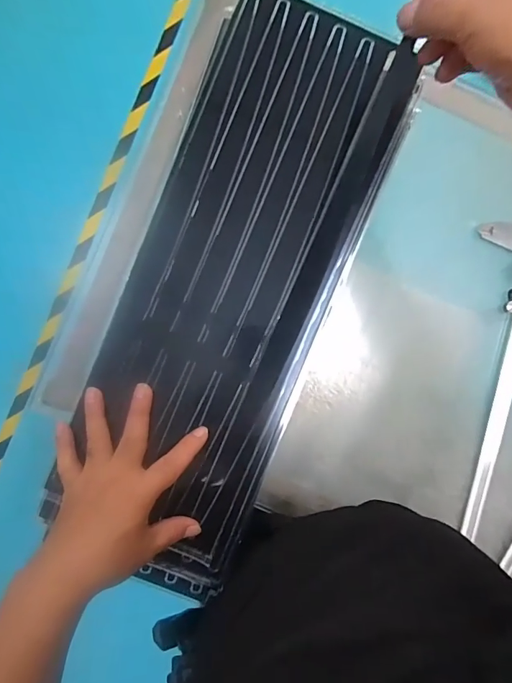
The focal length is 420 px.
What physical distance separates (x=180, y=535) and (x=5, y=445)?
106.5 cm

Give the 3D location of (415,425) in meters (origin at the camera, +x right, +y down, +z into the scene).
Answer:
(0.184, 0.099, 0.493)

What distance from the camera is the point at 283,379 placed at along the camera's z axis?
378 mm

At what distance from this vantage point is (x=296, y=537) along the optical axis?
1.295 ft

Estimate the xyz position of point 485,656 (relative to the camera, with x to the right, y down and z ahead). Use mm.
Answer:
(114, 156, 203)

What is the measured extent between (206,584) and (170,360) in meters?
0.212

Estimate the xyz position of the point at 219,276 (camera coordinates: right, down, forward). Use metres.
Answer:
(-0.033, -0.056, 0.377)

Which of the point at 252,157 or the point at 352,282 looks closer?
the point at 252,157

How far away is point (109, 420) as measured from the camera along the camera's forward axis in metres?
0.353

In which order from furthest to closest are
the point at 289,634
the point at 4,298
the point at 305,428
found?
the point at 4,298, the point at 305,428, the point at 289,634

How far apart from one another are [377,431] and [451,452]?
0.089 m

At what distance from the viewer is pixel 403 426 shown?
1.614 feet

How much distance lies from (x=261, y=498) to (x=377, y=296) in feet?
0.877

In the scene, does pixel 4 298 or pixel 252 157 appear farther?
pixel 4 298

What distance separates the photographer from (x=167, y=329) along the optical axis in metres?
0.373

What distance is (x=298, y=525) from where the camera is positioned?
417mm

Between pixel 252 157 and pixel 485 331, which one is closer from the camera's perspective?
pixel 252 157

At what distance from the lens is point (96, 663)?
0.389 m

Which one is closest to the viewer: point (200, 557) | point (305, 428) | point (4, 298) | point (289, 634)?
point (289, 634)

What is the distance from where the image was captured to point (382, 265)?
49.2cm

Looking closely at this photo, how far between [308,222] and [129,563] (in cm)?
31.7

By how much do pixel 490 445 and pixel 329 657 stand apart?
1.152ft

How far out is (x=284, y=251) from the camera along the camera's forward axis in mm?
379
